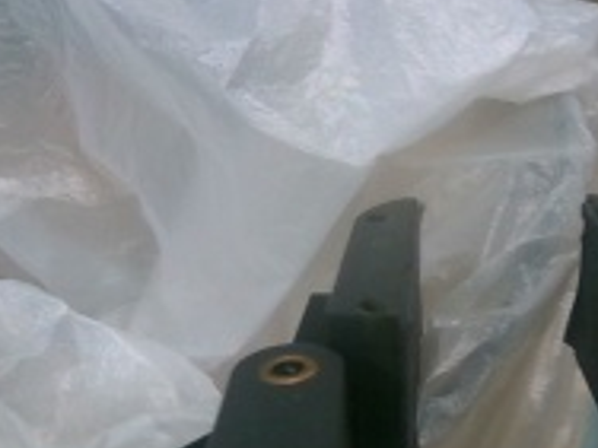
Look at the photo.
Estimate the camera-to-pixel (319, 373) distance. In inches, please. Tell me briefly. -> The depth of pixel (319, 373) is 3 in.
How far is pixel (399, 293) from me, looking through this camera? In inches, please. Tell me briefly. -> Pixel (399, 293) sits 3 in from the camera.
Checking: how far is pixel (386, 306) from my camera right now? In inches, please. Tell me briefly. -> Pixel (386, 306) lies at roughly 3 in from the camera.
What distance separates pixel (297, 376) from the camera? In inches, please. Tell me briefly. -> The range from the camera to pixel (297, 376) is 3 in.
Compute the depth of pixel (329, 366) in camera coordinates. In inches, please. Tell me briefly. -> From the lens, pixel (329, 366) is about 3 in away.
